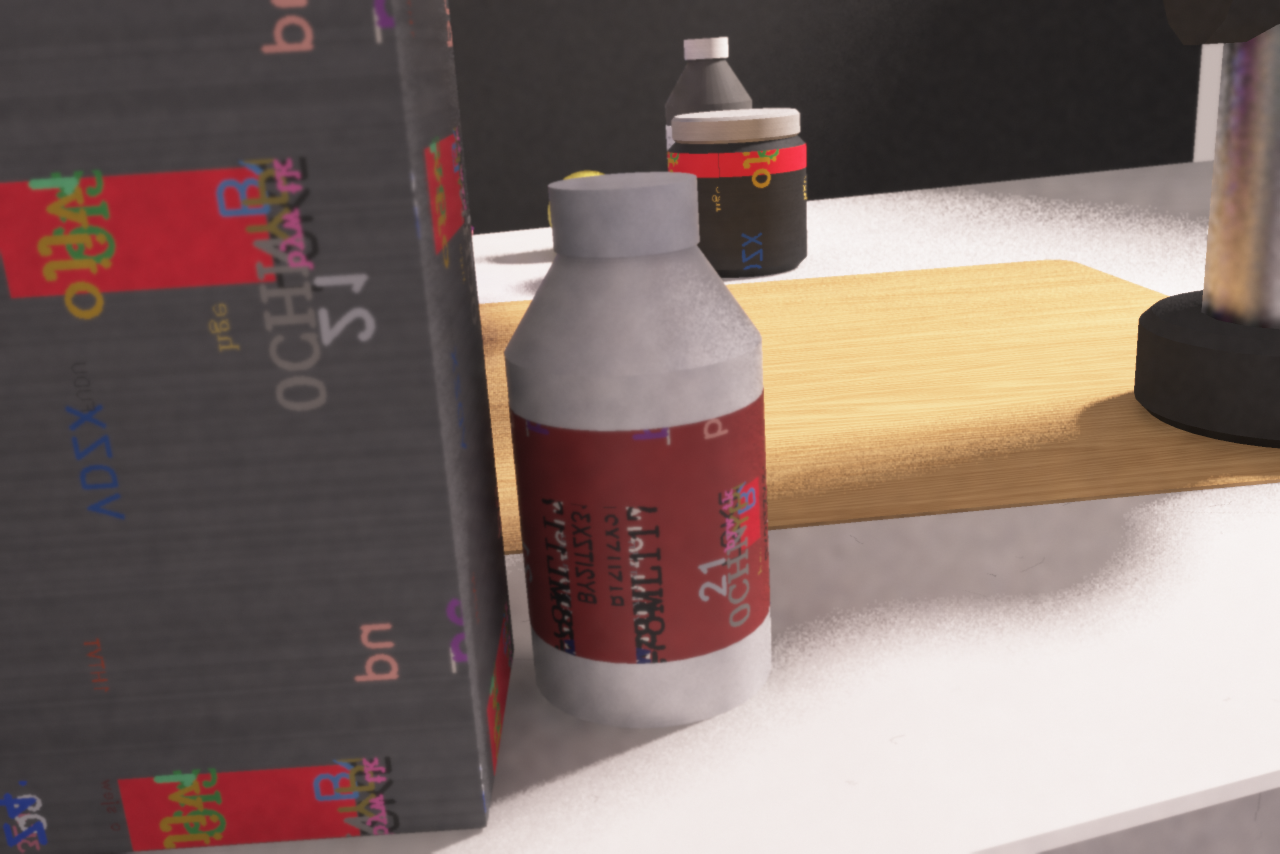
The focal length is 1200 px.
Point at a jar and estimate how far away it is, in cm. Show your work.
Position in the image: (746, 187)
Opposite edges: (734, 110), (743, 277)
Size in the image = √((743 - 734)² + (277 - 110)²) = 167 px
True size ≈ 9.7 cm
Depth = focal length × true size / size in the image = 1200 × 9.7 / 167 = 69.7 cm
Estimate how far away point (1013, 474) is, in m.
0.374
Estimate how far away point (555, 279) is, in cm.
23.9
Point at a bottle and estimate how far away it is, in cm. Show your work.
Position in the image: (640, 463)
Opposite edges: (513, 455), (765, 444)
Size in the image = √((765 - 513)² + (455 - 444)²) = 252 px
True size ≈ 5.2 cm
Depth = focal length × true size / size in the image = 1200 × 5.2 / 252 = 24.8 cm
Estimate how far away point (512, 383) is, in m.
0.243
